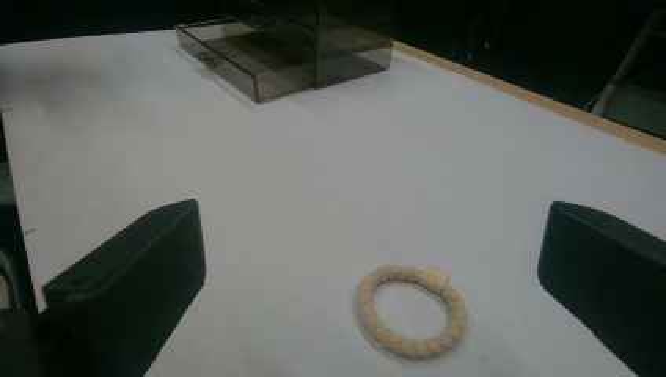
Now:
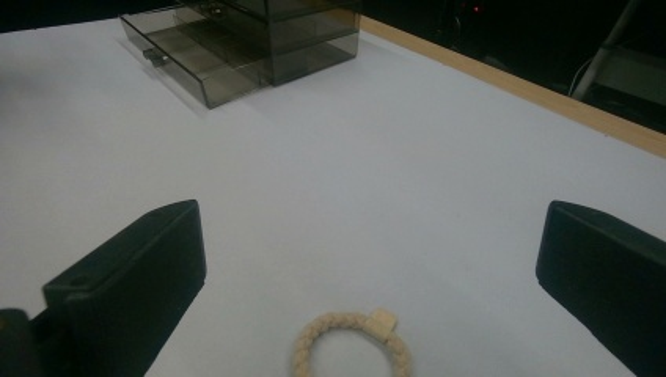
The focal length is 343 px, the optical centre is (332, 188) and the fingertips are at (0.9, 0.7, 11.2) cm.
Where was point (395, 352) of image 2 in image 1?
[451, 299]
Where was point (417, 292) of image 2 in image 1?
[463, 256]
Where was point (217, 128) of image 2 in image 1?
[267, 119]
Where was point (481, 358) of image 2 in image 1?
[529, 311]
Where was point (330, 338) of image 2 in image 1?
[388, 287]
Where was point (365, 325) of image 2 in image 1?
[420, 278]
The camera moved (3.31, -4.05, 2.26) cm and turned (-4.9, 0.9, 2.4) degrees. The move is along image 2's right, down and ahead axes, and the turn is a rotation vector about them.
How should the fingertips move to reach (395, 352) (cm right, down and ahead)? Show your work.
Match in image 1: (451, 299)
Lens distortion: small
Corrected for the turn = (451, 299) rotated by (4.9, -0.9, -2.4) degrees = (446, 262)
Shift in y = 262 − 352 = -90 px
Pixels from centre = 262 − 188 = 74 px
Depth = (focal length × move down − pixels from centre × move ahead) ÷ shift = (343 × (-4.05) − 74 × 2.26) ÷ (-90) = (-1389.15 − 167.24) ÷ (-90) = -1556.39 ÷ (-90) = 17.3 cm
Right of the camera = (x − centre x) × depth ÷ focal length = (395 − 332) × 17.3 ÷ 343 = 3.2 cm
Down from the camera = (y − centre y) × depth ÷ focal length = (352 − 188) × 17.3 ÷ 343 = 8.3 cm
From the fingertips = (right, down, depth) − fingertips = (3.2, 8.3, 17.3) − (0.9, 0.7, 11.2) = (2.3, 7.6, 6.1) cm
Between the fingers? no
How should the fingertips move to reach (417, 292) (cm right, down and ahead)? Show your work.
Match in image 1: (463, 256)
Lens distortion: small
Corrected for the turn = (463, 256) rotated by (4.9, -0.9, -2.4) degrees = (457, 220)
Shift in y = 220 − 292 = -72 px
Pixels from centre = 220 − 188 = 32 px
Depth = (focal length × move down − pixels from centre × move ahead) ÷ shift = (343 × (-4.05) − 32 × 2.26) ÷ (-72) = (-1389.15 − 72.32) ÷ (-72) = -1461.47 ÷ (-72) = 20.3 cm
Right of the camera = (x − centre x) × depth ÷ focal length = (417 − 332) × 20.3 ÷ 343 = 5.0 cm
Down from the camera = (y − centre y) × depth ÷ focal length = (292 − 188) × 20.3 ÷ 343 = 6.2 cm
From the fingertips = (right, down, depth) − fingertips = (5.0, 6.2, 20.3) − (0.9, 0.7, 11.2) = (4.1, 5.5, 9.1) cm
Between the fingers? no
